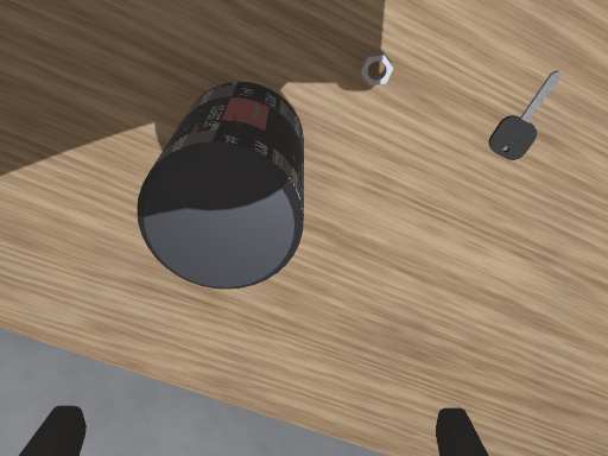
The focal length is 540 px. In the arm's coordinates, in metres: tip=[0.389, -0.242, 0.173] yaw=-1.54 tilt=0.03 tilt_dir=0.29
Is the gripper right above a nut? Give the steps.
Nut: pixel (377, 78)
Where the gripper would land: (283, 175)
Error right in the picture ≈ 0.050 m
Error up in the picture ≈ 0.017 m
Picture right, in the arm's axes = (cos(yaw), sin(yaw)) = (cos(-1.54), sin(-1.54)) = (0.031, -1.000)
Picture up, in the arm's axes = (-sin(yaw), cos(yaw)) = (1.000, 0.031)
Move = error right × picture right + error up × picture up = 0.050 × (0.031, -1.000) + 0.017 × (1.000, 0.031) = (0.019, -0.049) m
Goal = tip + move = (0.389, -0.242) + (0.019, -0.049) = (0.408, -0.291) m
Length of the move = √(0.019² + (-0.049)²) = 0.053 m
Lined up (within 0.02 m)? 0.053 ≥ 0.02, so no
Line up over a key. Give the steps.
Key: pixel (520, 127)
Where the gripper would land: (283, 175)
Error right in the picture ≈ 0.140 m
Error up in the picture ≈ -0.011 m (as if seen from straight overhead; perspective puts the point's pixel above the landing spot)
Picture right, in the arm's axes = (cos(yaw), sin(yaw)) = (cos(-1.54), sin(-1.54)) = (0.031, -1.000)
Picture up, in the arm's axes = (-sin(yaw), cos(yaw)) = (1.000, 0.031)
Move = error right × picture right + error up × picture up = 0.140 × (0.031, -1.000) + (-0.011) × (1.000, 0.031) = (-0.007, -0.140) m
Goal = tip + move = (0.389, -0.242) + (-0.007, -0.140) = (0.382, -0.382) m
Length of the move = √((-0.007)² + (-0.140)²) = 0.140 m
Lined up before moving (within 0.02 m)? 0.140 ≥ 0.02, so no
